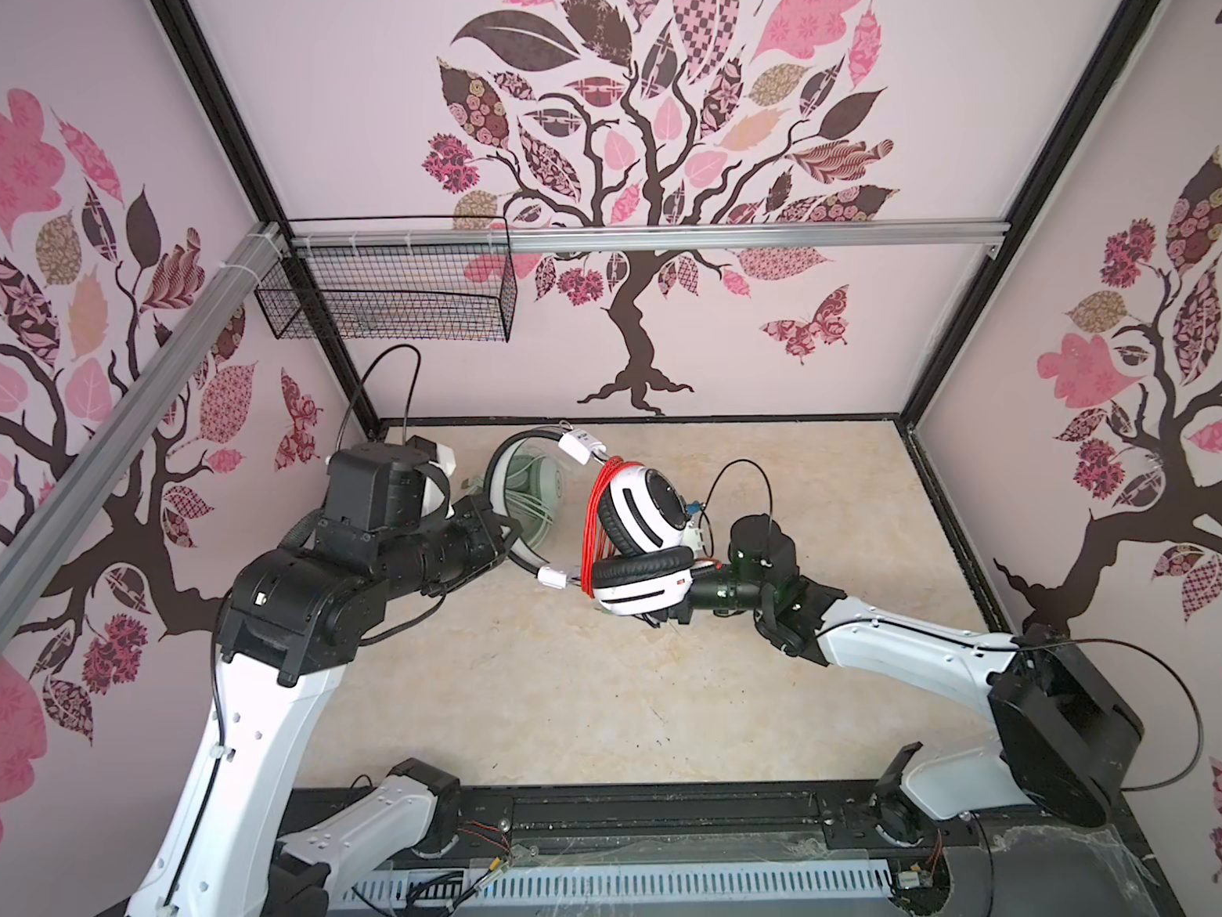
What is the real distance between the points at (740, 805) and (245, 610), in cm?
69.4
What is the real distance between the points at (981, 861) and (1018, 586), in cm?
44.5
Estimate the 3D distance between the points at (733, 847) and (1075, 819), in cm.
42.2
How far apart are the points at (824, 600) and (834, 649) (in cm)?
5.7
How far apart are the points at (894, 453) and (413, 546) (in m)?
1.039
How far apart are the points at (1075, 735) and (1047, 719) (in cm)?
2.6
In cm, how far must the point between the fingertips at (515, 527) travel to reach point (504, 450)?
9.4
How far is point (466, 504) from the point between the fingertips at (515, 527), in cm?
10.9
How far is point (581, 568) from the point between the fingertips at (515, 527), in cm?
11.8
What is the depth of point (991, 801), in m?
0.547
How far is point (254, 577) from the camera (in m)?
0.373
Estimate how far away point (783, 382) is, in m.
1.214
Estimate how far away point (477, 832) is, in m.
0.743
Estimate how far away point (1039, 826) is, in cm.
75.1
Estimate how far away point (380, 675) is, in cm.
89.3
